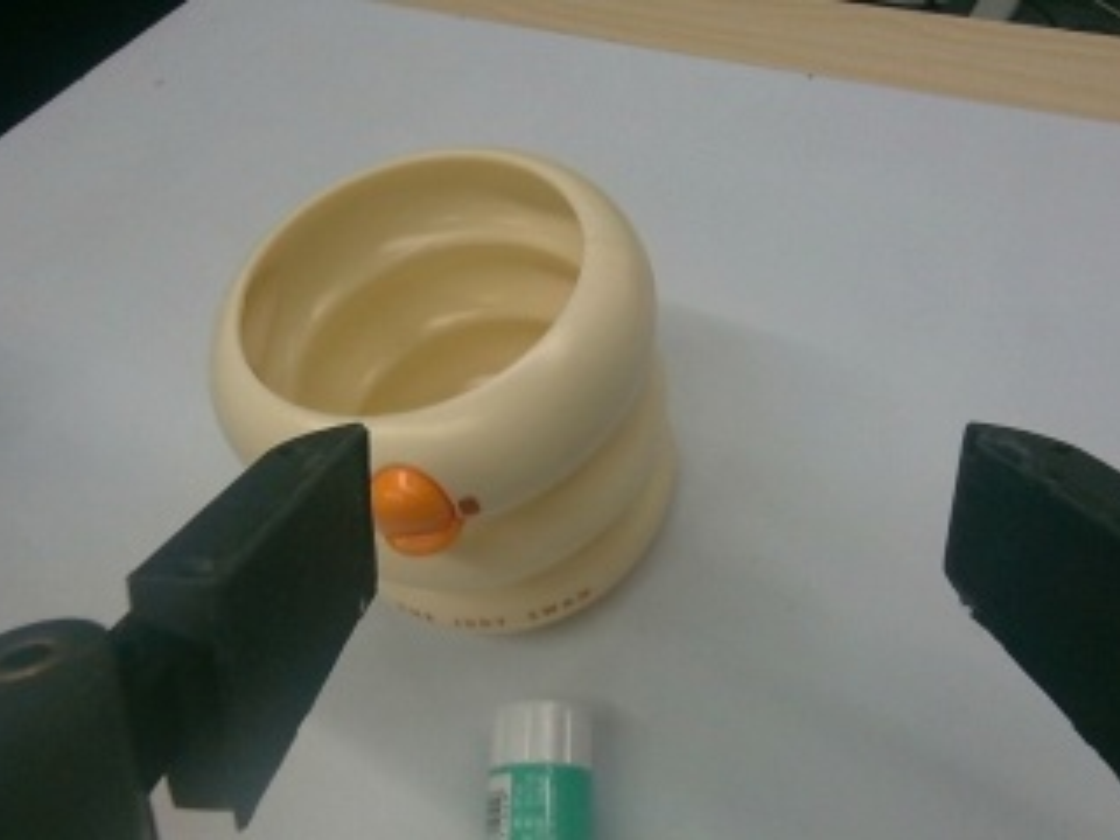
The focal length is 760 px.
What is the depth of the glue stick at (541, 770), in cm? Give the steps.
Actual size ≈ 2.3 cm
Endpoints: (491, 770), (589, 770)
Apparent size = 589 − 491 = 98 px
Depth = focal length × actual size ÷ apparent size = 760 × 2.3 ÷ 98 = 17.8 cm
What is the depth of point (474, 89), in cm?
37.8
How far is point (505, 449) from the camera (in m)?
0.143
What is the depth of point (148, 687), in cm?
6.3
